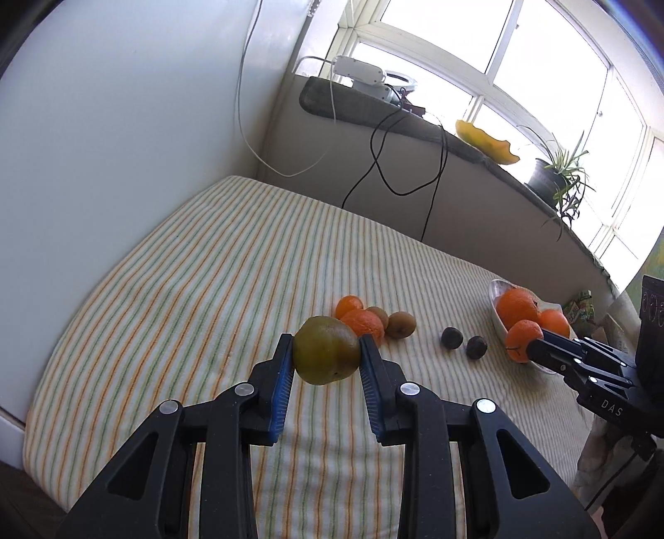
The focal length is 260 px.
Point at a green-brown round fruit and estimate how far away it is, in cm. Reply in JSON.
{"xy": [326, 347], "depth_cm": 10.3}
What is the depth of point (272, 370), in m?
0.09
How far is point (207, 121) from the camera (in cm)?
24.2
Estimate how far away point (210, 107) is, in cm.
23.2
